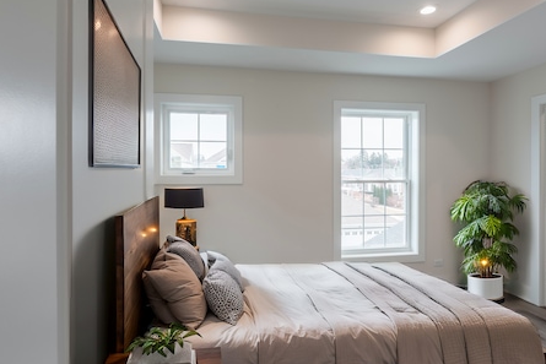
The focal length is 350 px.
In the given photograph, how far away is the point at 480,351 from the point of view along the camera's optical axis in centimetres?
192

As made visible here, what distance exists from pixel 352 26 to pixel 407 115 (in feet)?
5.11

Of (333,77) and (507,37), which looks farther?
(333,77)

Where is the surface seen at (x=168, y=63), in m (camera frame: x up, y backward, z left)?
(1.26, -3.66, 1.10)

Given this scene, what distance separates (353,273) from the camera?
278 cm

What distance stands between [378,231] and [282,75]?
7.21 feet

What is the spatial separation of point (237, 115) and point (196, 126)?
461 mm

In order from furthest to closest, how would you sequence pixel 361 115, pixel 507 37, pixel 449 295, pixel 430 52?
1. pixel 361 115
2. pixel 430 52
3. pixel 507 37
4. pixel 449 295

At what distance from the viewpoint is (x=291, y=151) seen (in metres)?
3.97

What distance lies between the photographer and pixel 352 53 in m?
3.32

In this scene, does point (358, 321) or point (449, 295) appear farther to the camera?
point (449, 295)

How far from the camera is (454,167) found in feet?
14.4

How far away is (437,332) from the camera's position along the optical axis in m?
1.91

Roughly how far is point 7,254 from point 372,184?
4060mm

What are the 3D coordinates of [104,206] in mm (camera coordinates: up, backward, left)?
(-94, -1389, 663)

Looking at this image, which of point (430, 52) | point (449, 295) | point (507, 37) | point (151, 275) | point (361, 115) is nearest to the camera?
point (151, 275)

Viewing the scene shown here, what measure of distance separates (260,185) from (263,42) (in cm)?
151

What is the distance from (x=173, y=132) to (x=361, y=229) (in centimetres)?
247

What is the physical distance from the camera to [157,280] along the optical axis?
174 cm

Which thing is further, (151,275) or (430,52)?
(430,52)

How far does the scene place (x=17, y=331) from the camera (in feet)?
2.33

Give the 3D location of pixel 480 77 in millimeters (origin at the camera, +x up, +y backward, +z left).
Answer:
(1257, -4225, -2481)

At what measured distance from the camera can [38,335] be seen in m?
0.81
